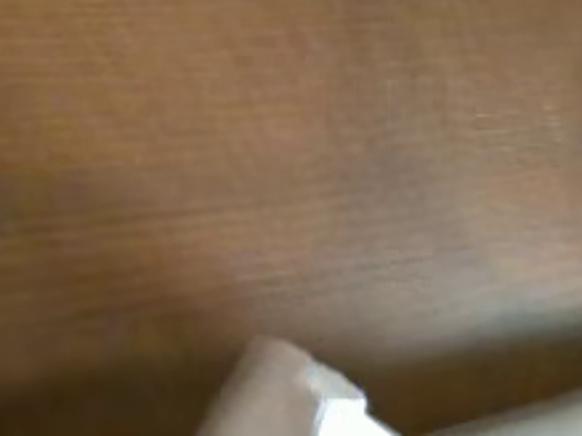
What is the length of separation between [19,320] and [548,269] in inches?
4.53

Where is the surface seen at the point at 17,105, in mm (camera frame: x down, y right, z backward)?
(-21, -51, -161)

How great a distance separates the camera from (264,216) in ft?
0.578

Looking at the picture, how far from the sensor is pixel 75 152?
164 millimetres

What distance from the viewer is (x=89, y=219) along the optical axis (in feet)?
0.546

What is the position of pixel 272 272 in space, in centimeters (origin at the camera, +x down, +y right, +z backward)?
(1.1, -0.4, -17.8)

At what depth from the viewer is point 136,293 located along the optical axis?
0.559 feet

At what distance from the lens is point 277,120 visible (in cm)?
17.5

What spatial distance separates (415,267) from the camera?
0.187 m

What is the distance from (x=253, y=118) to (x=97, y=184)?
33mm

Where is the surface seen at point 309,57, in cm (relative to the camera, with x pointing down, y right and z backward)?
(-3.3, 0.4, -17.5)

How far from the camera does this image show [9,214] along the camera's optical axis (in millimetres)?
162

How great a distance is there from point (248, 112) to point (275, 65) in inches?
0.43

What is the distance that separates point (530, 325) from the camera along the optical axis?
0.197 metres

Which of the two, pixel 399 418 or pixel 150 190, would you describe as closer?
pixel 150 190

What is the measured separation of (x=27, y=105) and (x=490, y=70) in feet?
0.316

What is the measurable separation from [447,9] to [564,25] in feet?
0.095

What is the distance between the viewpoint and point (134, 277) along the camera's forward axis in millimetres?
170

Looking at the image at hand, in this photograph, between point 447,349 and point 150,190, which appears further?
point 447,349

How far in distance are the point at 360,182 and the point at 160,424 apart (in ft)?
0.210
